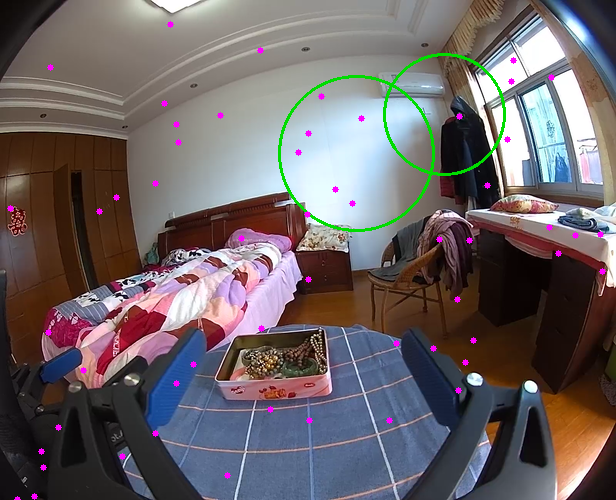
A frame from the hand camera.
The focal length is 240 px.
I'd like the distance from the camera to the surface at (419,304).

~1.73 m

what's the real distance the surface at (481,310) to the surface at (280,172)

~2.42 m

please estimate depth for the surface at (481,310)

~1.36 m

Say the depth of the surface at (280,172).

~2.55 m

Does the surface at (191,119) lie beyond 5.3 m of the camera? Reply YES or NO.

NO

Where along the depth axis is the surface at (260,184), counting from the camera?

~2.62 m

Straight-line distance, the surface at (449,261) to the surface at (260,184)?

~2.21 m

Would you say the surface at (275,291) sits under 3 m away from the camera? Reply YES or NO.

YES

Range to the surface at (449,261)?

~1.00 m

